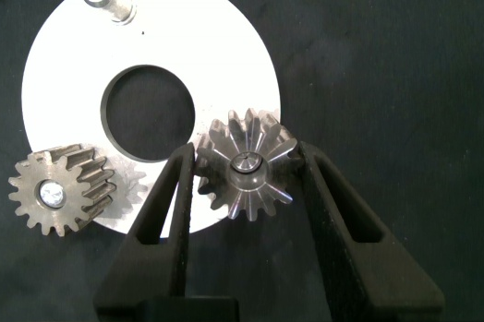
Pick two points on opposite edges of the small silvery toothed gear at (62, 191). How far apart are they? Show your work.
True size ≈ 3.9 cm
Edges: (53, 149), (71, 230)
Size in the image = √((71 - 53)² + (230 - 149)²) = 83 px
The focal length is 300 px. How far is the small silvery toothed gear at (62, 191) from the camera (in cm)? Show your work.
Depth = focal length · true size / size in the image = 300 · 3.9 / 83 = 14.1 cm
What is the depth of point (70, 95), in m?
0.155
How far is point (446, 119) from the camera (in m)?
0.152
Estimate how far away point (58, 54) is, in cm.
15.0
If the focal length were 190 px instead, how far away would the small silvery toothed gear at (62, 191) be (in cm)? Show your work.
Depth = focal length · true size / size in the image = 190 · 3.9 / 83 = 8.9 cm
